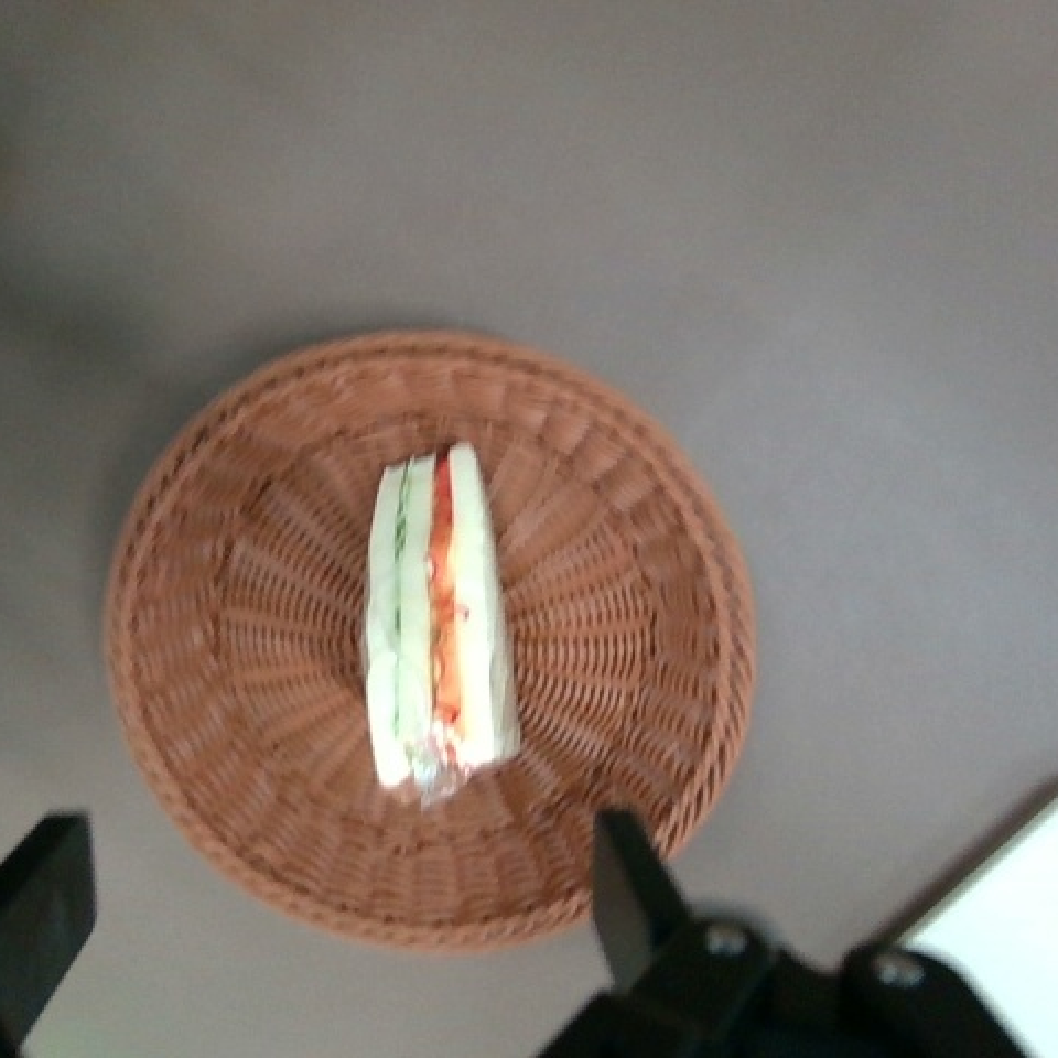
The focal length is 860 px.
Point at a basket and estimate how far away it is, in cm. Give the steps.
Position in the image: (234, 611)
Endpoints: (106, 641), (752, 641)
Span in the image = 752 − 106 = 646 px
Actual span ≈ 29.4 cm
Distance = focal length × actual span / span in the image = 860 × 29.4 / 646 = 39.1 cm
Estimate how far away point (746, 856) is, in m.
0.451
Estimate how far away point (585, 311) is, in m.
0.400
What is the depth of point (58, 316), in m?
0.417
